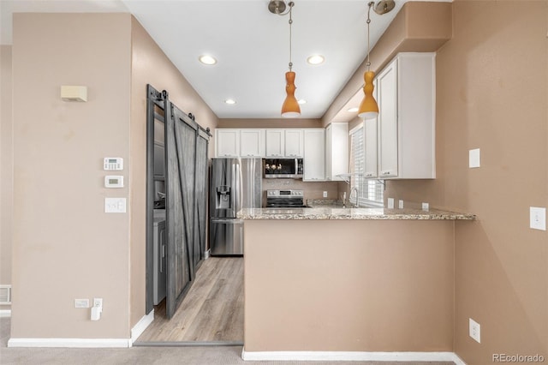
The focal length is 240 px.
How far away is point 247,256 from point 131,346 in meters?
1.21

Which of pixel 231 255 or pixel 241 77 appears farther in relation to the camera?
pixel 231 255

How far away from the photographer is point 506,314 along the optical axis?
137cm

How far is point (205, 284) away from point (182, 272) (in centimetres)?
54

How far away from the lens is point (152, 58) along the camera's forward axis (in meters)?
2.26

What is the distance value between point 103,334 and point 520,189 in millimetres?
2964

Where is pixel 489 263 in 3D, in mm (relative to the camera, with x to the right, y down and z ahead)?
(1309, 492, 1464)

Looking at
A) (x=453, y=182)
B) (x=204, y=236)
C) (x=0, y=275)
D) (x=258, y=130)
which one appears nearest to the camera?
(x=453, y=182)

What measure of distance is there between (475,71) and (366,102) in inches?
27.8

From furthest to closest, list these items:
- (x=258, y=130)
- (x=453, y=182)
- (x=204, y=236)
(x=258, y=130) → (x=204, y=236) → (x=453, y=182)

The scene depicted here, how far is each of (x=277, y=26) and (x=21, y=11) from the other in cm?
203

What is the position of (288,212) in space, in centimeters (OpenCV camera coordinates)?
(10, 22, 178)

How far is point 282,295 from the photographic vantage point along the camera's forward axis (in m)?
1.79

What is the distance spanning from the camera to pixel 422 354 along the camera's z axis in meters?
1.77

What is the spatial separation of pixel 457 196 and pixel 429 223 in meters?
0.26

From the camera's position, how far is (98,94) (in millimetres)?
1923

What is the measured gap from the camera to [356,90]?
2748 mm

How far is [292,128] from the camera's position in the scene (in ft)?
15.7

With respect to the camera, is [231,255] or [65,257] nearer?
[65,257]

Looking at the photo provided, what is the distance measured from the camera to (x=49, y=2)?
181 centimetres

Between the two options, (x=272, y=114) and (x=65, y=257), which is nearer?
(x=65, y=257)

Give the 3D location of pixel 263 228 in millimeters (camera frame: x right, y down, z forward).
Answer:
(-79, 340, 1786)

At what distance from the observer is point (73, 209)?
1.91 m
